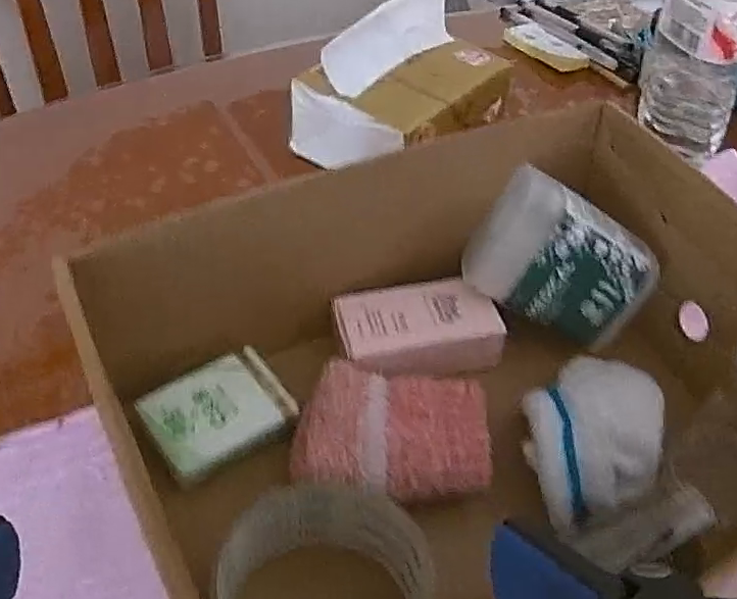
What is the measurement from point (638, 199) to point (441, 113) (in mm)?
144

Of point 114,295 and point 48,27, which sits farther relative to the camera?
point 48,27

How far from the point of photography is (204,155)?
0.52m

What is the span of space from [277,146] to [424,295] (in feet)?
0.68

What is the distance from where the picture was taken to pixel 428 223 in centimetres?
37.8

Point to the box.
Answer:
(120, 373)

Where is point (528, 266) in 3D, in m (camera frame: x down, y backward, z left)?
(-0.016, -0.365, -0.078)

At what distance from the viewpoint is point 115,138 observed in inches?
21.08

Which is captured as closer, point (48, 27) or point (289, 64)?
point (289, 64)

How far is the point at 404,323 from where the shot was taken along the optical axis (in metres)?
0.37

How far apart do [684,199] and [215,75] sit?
39.7cm

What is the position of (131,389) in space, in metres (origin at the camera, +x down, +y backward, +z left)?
(0.043, -0.350, 0.113)

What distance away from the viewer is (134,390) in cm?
35.1

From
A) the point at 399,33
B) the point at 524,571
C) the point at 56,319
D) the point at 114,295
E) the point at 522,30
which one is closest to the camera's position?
the point at 524,571

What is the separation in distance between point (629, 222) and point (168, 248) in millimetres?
248

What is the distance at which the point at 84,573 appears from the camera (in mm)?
297

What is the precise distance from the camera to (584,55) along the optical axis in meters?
0.64

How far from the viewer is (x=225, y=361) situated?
357mm
